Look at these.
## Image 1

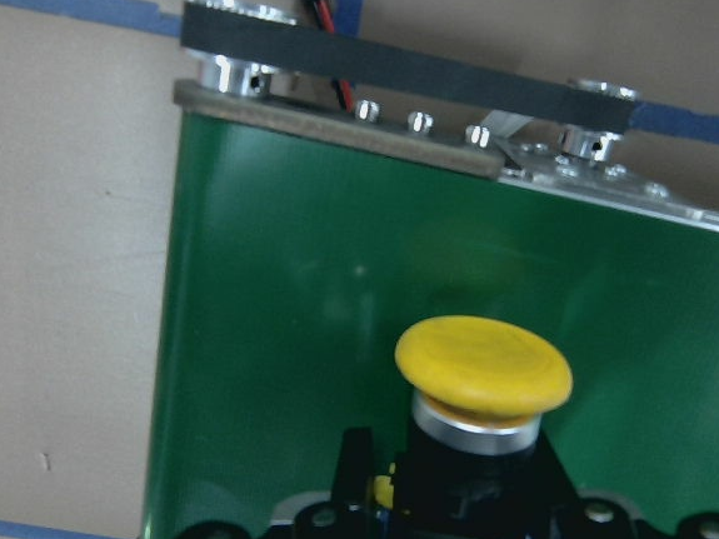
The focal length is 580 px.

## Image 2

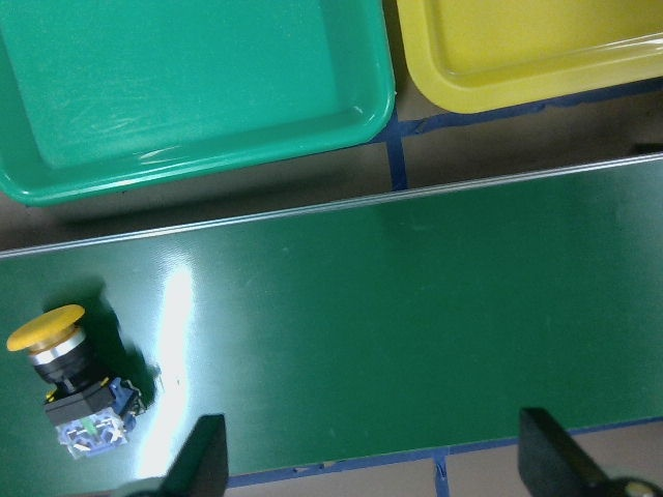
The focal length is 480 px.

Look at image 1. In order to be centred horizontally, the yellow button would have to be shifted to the left.
